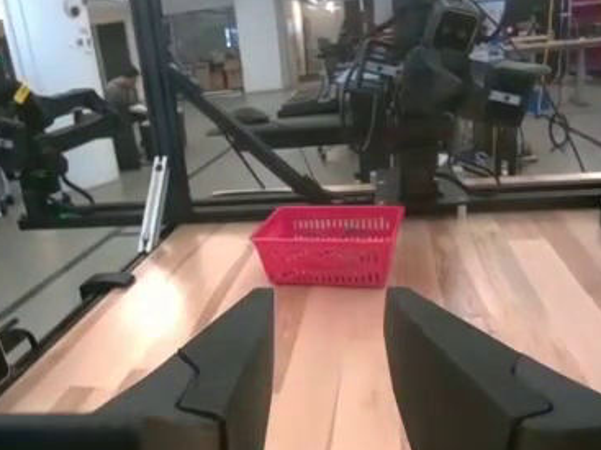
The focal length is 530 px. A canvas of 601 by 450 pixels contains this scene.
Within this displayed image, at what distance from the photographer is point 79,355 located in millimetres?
476

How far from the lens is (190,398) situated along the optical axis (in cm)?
6.2

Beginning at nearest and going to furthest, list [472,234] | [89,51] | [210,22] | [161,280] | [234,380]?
[234,380] → [161,280] → [472,234] → [89,51] → [210,22]

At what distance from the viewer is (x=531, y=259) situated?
23.16 inches

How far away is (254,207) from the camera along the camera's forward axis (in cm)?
81.7

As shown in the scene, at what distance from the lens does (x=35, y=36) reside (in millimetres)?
3500

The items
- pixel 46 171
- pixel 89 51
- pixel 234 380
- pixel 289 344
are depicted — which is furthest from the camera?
pixel 89 51

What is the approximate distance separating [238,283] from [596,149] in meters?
4.071

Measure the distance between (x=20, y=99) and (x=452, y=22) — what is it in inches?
24.26

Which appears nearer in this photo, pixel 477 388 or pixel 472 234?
pixel 477 388

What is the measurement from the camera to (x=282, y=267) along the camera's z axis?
0.566m

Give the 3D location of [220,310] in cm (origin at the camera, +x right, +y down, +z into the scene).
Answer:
(-8.2, 8.6, 53.7)

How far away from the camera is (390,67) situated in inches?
22.75

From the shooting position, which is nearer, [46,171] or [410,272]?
[410,272]

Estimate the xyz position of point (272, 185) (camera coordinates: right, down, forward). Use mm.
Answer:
(-55, -76, 1027)

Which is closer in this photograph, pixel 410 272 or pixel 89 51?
pixel 410 272

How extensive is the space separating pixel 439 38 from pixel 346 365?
1.198 ft

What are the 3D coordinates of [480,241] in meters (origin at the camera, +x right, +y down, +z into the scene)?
(0.215, 0.019, 0.645)

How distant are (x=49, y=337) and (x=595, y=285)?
0.531m

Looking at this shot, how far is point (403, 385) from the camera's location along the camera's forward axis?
0.095 metres

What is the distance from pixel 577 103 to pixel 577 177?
4.061m

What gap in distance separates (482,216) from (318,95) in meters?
0.753

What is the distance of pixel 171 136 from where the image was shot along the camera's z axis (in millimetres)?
766
